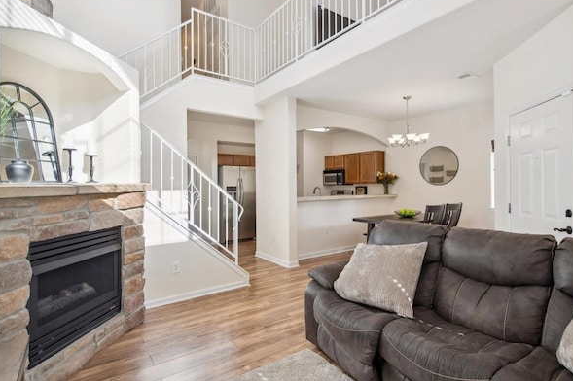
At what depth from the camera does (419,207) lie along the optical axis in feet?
19.3

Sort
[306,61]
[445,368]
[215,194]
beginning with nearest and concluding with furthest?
[445,368], [306,61], [215,194]

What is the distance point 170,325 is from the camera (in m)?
2.69

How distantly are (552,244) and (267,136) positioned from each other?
12.9 ft

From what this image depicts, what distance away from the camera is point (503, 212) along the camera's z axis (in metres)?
3.28

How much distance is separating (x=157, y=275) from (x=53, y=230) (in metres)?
1.34

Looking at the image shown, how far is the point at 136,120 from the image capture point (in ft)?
9.91

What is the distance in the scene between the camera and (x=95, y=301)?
2334 millimetres

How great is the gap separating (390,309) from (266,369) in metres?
0.94

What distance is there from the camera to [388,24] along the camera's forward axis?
107 inches

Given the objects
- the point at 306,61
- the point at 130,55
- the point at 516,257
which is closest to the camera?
the point at 516,257

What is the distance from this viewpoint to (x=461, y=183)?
17.3 ft

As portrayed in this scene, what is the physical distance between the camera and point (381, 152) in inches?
256

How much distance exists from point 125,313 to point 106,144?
1.68 metres

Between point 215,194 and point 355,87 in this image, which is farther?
point 215,194

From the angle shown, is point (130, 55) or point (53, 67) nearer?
point (53, 67)

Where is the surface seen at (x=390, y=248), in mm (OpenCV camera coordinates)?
(776, 431, 2157)

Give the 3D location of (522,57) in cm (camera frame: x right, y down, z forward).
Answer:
(239, -134, 292)

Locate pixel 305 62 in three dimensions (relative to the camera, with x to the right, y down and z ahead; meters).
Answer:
(0.25, -1.63, 3.72)

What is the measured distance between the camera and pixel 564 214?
8.02 feet

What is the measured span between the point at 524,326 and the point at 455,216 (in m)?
2.81

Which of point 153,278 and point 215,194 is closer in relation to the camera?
point 153,278

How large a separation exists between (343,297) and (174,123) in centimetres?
336
